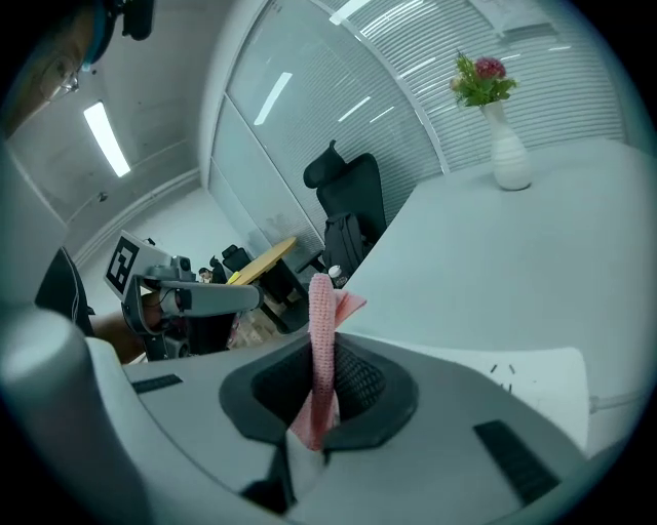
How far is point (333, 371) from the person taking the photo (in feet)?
0.29

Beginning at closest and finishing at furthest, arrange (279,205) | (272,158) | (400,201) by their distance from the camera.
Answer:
(400,201), (272,158), (279,205)

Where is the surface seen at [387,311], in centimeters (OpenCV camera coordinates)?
(8.7, 7.6, 20.2)

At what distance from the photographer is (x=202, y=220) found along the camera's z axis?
2.73m

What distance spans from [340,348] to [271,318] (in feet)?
5.38

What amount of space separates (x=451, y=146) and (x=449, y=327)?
2.725 ft

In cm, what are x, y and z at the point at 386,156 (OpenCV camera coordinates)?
(33.4, -55.5, 73.2)

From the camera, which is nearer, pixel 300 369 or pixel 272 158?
pixel 300 369

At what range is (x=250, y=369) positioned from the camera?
0.174 feet

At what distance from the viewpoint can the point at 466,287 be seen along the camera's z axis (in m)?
0.15

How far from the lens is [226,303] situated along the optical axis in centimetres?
12.9

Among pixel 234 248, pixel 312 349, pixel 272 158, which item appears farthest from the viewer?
pixel 234 248

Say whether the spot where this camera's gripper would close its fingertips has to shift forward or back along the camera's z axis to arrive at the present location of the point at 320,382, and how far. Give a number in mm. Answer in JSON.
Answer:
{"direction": "back", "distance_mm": 19}

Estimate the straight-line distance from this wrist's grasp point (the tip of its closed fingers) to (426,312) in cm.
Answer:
14.3

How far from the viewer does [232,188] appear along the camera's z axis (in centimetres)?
203.2

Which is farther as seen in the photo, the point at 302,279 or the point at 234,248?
the point at 234,248

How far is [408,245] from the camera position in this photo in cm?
30.8

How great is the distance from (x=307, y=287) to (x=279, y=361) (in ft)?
7.23

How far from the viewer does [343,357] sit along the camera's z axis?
8.3cm

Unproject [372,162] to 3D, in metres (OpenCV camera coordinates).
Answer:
(0.223, -0.457, 0.663)

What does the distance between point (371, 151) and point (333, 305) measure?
956mm

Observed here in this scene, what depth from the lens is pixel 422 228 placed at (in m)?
0.33

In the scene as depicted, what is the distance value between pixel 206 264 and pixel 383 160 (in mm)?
3482

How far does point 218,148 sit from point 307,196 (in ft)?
5.62

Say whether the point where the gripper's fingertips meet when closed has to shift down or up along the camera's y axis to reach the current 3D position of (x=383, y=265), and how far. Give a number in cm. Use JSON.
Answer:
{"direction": "up", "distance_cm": 3.7}

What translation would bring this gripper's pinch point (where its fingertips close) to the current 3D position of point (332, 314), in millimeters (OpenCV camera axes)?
(11, -17, -12)

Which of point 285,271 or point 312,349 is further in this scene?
point 285,271
